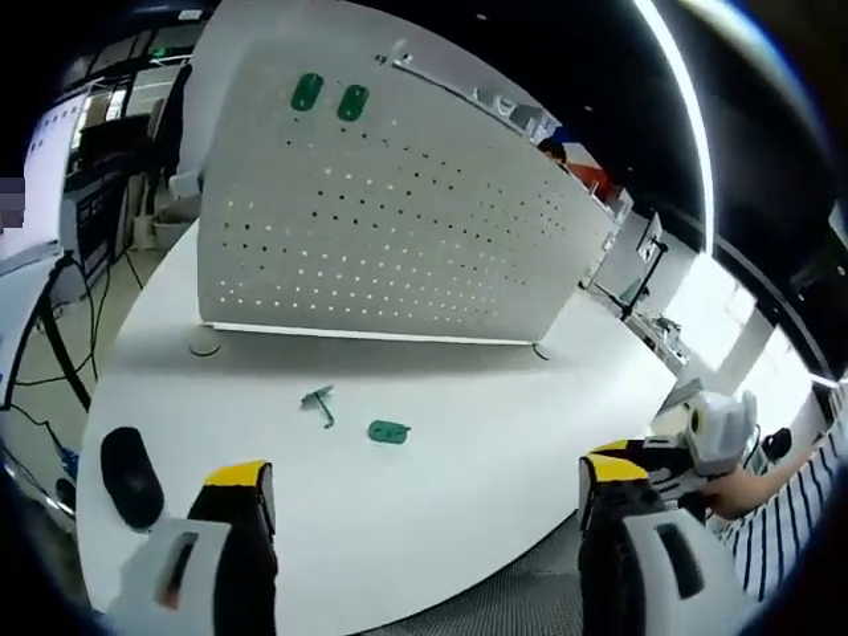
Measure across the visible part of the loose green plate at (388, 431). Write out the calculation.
Actual span ≈ 4.6 cm
Edge pixels: (367, 429), (407, 435)
Span in the image = √((407 - 367)² + (435 - 429)²) = 40 px
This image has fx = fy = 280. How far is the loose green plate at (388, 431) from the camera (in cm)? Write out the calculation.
Depth = focal length × actual span / span in the image = 280 × 4.6 / 40 = 32.2 cm
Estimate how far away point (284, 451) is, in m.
0.239
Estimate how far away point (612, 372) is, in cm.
77.8
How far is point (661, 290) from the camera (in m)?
3.565
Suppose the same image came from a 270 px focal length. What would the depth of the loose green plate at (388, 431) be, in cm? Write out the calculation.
Depth = focal length × actual span / span in the image = 270 × 4.6 / 40 = 31.1 cm
